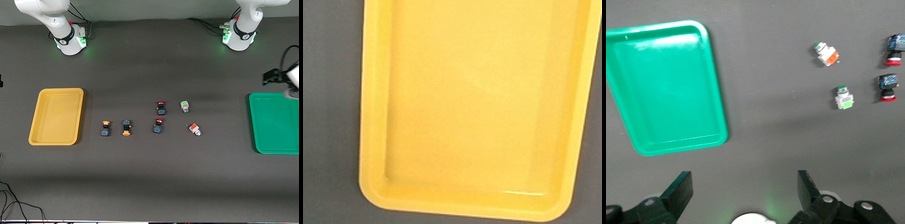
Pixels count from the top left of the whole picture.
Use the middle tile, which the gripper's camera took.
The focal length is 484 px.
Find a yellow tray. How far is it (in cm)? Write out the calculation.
Location: (480, 71)
Edge pixels: (362, 66), (590, 93)
Size in pixels = √((590 - 362)² + (93 - 66)²) = 230 px
Physical size ≈ 26.7 cm
Depth = focal length · physical size / size in pixels = 484 · 26.7 / 230 = 56.2 cm
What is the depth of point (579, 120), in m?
0.585
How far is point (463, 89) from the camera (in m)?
0.595
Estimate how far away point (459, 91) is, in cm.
59.5
